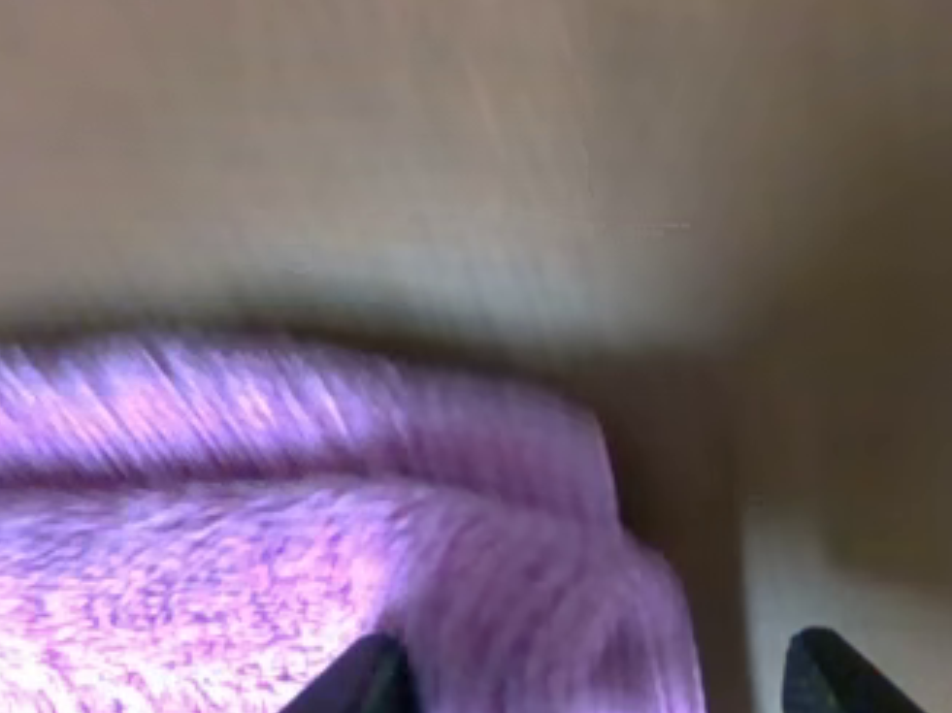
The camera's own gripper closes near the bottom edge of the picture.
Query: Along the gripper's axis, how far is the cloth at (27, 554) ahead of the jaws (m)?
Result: 0.028 meters
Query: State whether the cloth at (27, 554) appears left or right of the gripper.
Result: left
